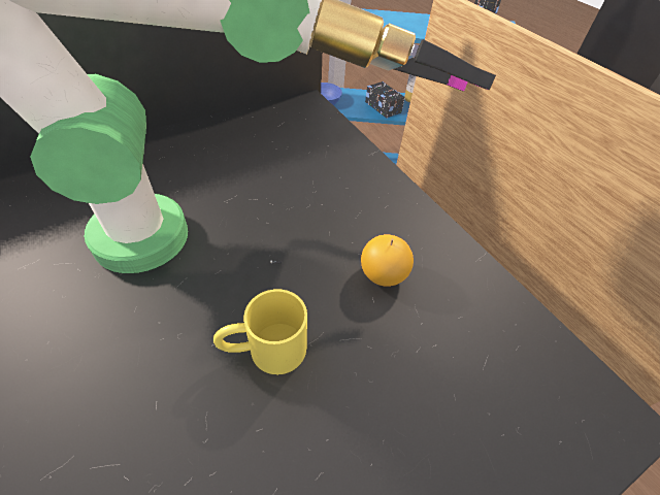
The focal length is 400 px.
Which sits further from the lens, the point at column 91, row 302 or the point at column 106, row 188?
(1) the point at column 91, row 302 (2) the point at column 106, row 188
(1)
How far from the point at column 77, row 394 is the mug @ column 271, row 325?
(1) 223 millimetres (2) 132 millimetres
(1)
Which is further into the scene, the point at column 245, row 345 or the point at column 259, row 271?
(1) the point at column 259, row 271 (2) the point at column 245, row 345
(1)
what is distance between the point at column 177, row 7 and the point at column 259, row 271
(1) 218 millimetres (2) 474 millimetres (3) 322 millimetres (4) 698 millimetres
(3)
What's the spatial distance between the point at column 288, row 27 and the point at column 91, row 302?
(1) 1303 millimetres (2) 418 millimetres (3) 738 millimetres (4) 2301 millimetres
(2)
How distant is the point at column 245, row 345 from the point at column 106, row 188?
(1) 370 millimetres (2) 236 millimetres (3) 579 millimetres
(2)
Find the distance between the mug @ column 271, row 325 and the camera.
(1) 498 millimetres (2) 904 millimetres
(1)
